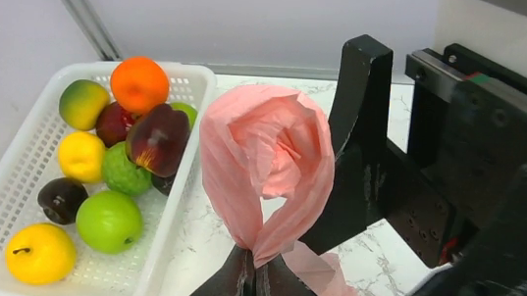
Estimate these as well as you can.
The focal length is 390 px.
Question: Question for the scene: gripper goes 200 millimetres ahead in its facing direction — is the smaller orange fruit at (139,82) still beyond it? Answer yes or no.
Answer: Yes

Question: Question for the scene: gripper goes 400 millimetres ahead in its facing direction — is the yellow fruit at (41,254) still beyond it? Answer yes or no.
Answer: No

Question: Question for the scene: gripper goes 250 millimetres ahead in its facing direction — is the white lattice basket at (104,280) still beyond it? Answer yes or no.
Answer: No

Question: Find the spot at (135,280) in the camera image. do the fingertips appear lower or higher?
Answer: Higher

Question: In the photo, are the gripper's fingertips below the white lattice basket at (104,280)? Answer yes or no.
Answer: No

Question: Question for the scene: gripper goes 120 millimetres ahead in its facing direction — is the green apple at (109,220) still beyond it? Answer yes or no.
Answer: Yes

